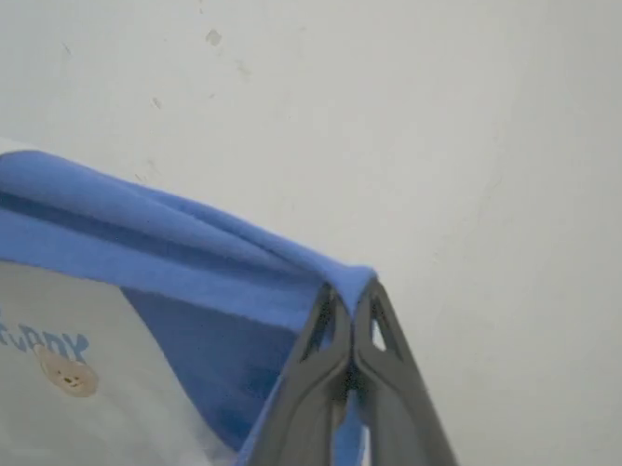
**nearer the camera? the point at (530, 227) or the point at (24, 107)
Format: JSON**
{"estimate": "point at (530, 227)"}

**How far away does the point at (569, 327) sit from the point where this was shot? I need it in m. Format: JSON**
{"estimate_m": 0.485}

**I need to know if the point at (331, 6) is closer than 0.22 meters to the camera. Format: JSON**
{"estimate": false}

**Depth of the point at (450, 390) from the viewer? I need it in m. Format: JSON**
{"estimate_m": 0.534}

